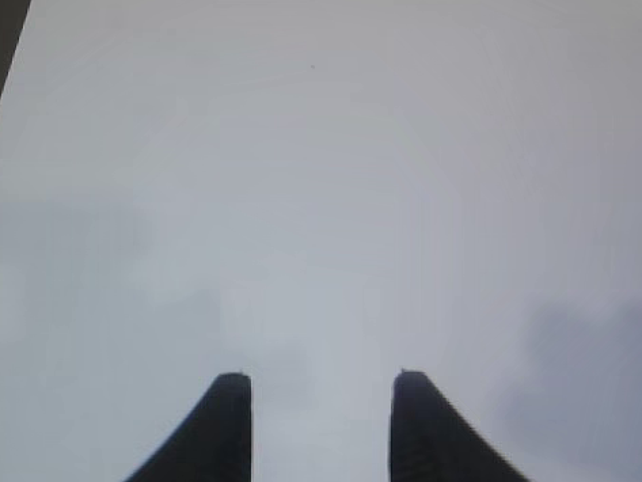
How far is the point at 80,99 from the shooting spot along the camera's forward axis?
15.33 inches

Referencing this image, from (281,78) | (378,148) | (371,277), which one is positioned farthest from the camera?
(281,78)

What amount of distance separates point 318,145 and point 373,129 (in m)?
0.03

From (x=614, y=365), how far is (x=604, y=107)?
127mm

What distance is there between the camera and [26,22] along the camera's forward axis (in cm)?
41.9

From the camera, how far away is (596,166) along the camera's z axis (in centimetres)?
32.3

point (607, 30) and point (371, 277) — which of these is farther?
point (607, 30)

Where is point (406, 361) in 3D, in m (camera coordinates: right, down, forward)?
(0.039, 0.055, 0.306)

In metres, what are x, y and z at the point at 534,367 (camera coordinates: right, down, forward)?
(0.094, 0.056, 0.297)

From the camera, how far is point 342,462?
0.30 meters

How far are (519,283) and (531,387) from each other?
47 mm

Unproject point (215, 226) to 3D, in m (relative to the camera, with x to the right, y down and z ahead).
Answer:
(-0.055, -0.008, 0.346)

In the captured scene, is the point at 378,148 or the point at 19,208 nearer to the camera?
the point at 378,148

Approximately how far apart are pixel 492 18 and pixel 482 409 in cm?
20.5

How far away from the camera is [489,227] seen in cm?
32.1

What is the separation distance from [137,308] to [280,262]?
7.7cm

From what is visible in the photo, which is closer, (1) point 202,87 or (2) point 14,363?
(2) point 14,363

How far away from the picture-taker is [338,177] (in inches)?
13.54

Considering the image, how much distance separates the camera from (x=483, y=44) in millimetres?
356

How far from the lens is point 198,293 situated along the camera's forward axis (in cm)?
33.5

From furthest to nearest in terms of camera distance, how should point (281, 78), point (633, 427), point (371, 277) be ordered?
point (281, 78) > point (371, 277) > point (633, 427)

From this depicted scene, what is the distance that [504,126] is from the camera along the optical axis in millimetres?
338

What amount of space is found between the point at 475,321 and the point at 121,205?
0.20m
